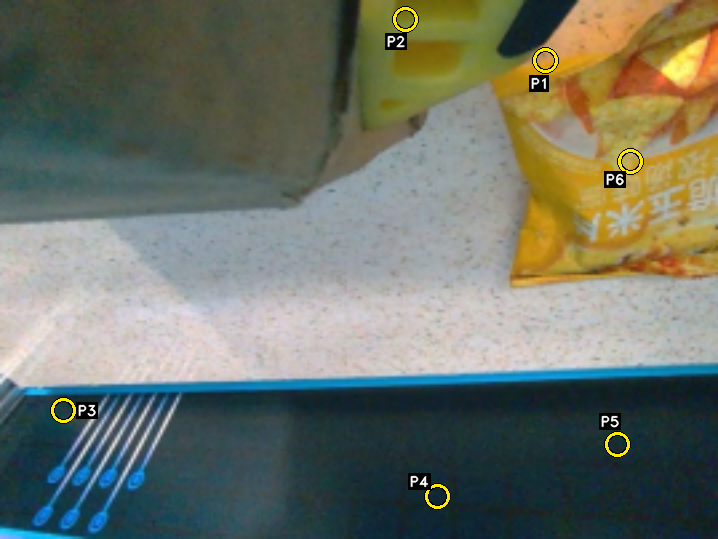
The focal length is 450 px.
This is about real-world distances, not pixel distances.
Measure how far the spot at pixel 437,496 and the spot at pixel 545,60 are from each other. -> roughly 294 mm
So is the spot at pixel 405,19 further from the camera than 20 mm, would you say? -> yes
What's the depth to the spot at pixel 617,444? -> roughly 316 mm
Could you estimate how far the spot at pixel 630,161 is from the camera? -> roughly 184 mm
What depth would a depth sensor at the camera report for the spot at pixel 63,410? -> roughly 547 mm
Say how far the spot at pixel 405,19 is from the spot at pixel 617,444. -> roughly 351 mm
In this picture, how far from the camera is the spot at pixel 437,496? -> roughly 331 mm
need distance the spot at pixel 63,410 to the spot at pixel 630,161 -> roughly 635 mm
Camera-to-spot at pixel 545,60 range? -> roughly 195 mm
